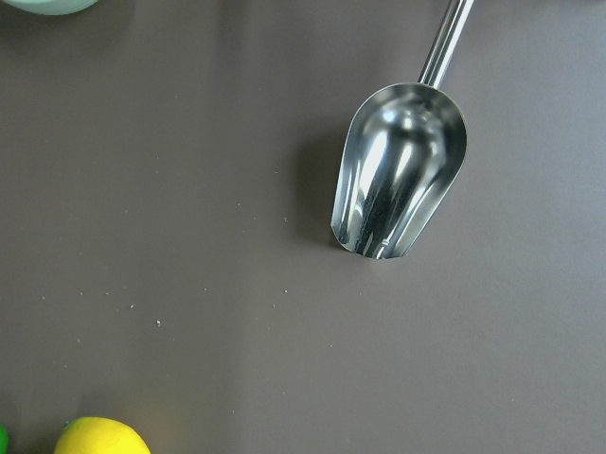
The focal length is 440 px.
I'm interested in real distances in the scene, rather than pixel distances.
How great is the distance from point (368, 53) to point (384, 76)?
0.085 feet

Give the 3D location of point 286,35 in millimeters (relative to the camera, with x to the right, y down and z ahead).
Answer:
(-16, -176, 404)

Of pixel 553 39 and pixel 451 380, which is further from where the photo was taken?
pixel 553 39

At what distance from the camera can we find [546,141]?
405mm

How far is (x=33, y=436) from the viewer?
0.371 meters

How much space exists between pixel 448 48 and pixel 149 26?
10.49 inches

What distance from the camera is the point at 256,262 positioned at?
0.388 metres

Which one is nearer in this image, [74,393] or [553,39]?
[74,393]

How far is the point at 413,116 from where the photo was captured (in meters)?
0.377

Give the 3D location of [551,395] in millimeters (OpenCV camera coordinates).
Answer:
(220, 151, 388)

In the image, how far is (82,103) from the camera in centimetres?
39.4

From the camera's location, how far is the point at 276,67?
40.2cm

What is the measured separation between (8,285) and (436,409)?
388 millimetres

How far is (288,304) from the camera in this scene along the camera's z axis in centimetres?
38.6

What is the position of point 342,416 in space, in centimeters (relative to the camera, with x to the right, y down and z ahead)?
(3.3, 16.6, 38.1)

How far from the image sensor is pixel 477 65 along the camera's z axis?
408 mm

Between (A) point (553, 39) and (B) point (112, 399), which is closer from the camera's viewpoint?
(B) point (112, 399)

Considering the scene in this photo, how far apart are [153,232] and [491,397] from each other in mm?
333

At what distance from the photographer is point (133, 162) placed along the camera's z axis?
392 mm

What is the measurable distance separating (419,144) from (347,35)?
124mm

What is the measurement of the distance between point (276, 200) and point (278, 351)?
0.438 ft
